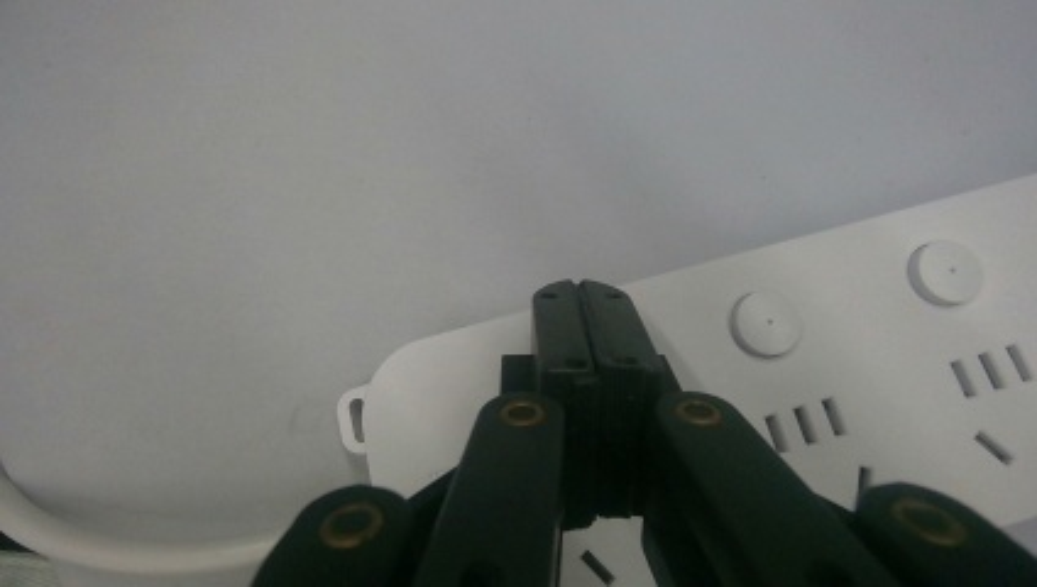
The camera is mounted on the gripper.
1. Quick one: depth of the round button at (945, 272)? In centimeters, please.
I'd say 11.5 cm.
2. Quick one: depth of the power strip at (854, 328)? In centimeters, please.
I'd say 11.4 cm.
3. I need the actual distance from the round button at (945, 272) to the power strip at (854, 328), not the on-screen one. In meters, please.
They're about 0.024 m apart.
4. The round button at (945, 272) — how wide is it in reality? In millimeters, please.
I'd put it at 16 mm.
